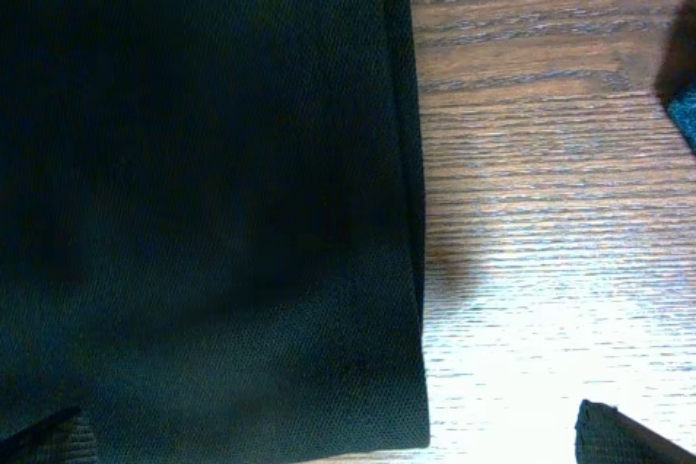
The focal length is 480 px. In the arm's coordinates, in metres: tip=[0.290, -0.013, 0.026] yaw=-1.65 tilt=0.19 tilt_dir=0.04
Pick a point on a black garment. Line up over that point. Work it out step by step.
Black garment: at (139, 167)
Spot straight below the gripper: (320, 367)
Gap right in the picture ≈ -0.045 m
Gap up in the picture ≈ 0.051 m
Picture right, in the arm's axes = (cos(yaw), sin(yaw)) = (cos(-1.65), sin(-1.65)) = (-0.079, -0.997)
Picture up, in the arm's axes = (-sin(yaw), cos(yaw)) = (0.997, -0.079)
Move = gap right * picture right + gap up * picture up = -0.045 * (-0.079, -0.997) + 0.051 * (0.997, -0.079) = (0.054, 0.041) m
Target = tip + move = (0.290, -0.013) + (0.054, 0.041) = (0.344, 0.028) m
Length of the move = sqrt(0.054^2 + 0.041^2) = 0.068 m
Lined up already (within 0.02 m)? 0.068 >= 0.02, so no
